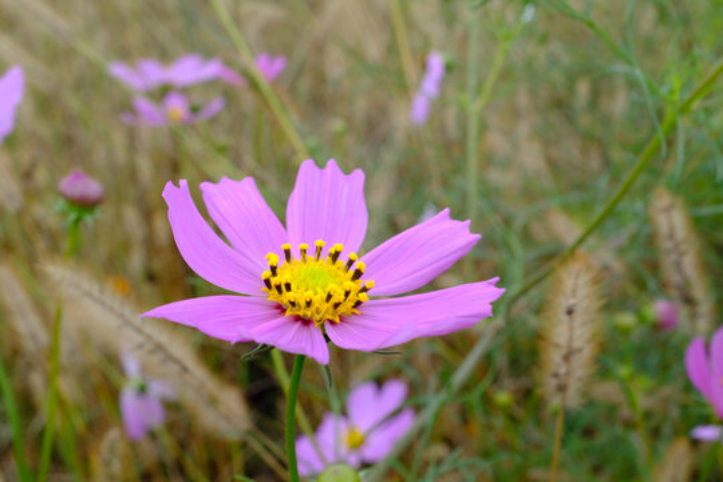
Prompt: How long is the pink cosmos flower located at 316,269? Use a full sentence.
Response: The estimate for the length of the pink cosmos flower located at 316,269 is 6.2 centimetres.

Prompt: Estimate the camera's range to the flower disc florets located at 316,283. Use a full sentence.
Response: The flower disc florets located at 316,283 is at a depth of 21.1 centimetres.

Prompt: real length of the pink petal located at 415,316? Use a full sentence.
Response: The estimated length of the pink petal located at 415,316 is 3.2 centimetres.

